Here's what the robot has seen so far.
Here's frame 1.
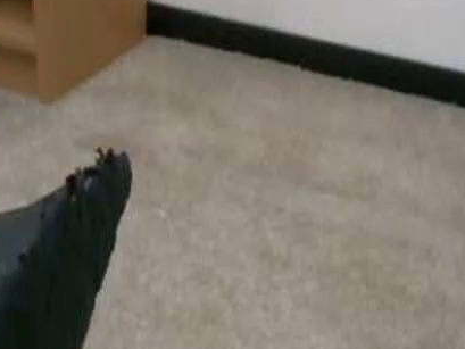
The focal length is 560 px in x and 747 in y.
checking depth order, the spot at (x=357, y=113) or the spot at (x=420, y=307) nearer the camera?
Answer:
the spot at (x=420, y=307)
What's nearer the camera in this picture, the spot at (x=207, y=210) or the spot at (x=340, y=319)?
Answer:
the spot at (x=340, y=319)
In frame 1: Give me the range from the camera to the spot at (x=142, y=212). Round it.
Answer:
65 centimetres
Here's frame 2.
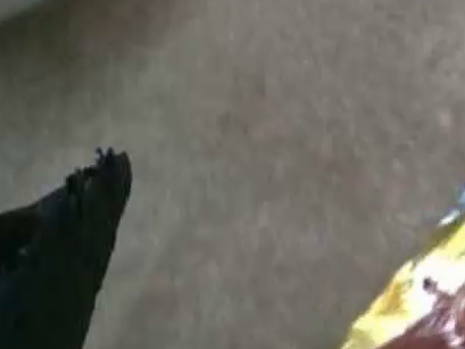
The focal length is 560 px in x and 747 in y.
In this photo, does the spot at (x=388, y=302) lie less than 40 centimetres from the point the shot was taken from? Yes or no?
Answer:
yes
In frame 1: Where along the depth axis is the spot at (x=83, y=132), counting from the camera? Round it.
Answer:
79 centimetres
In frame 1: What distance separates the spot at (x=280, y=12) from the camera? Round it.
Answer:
103 centimetres
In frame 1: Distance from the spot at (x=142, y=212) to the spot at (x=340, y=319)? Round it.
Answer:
25 centimetres
